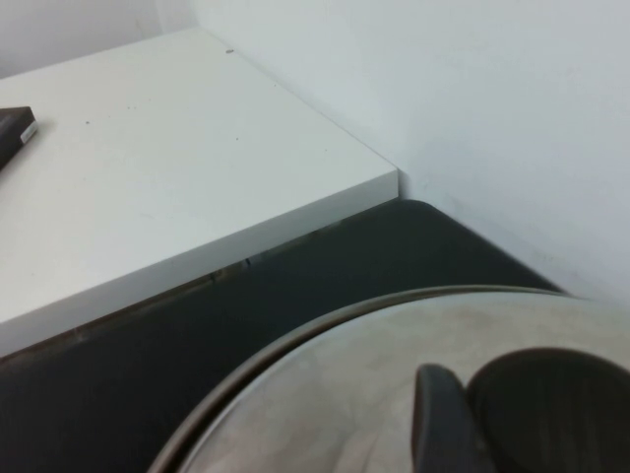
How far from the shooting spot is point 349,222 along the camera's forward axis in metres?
0.544

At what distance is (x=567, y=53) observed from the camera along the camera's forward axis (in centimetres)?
39.3

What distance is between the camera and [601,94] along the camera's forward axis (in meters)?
0.383

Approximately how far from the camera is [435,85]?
0.520 meters

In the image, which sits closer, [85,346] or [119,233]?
[85,346]

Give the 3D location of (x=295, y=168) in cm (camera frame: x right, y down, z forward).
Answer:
(-1.8, -8.5, 62.9)

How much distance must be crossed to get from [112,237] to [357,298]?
24.7cm

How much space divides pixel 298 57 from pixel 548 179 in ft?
1.287

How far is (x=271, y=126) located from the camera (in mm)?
715

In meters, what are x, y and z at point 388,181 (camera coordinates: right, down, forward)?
(0.078, -0.070, 0.615)

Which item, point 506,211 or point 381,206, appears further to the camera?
point 381,206

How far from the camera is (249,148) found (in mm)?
676

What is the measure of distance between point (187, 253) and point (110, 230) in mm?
90

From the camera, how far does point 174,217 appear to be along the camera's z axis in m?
0.576

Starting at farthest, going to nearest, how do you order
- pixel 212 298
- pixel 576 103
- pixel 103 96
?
pixel 103 96, pixel 212 298, pixel 576 103

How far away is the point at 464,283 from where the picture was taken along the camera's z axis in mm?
464

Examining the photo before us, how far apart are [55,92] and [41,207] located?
1.063ft
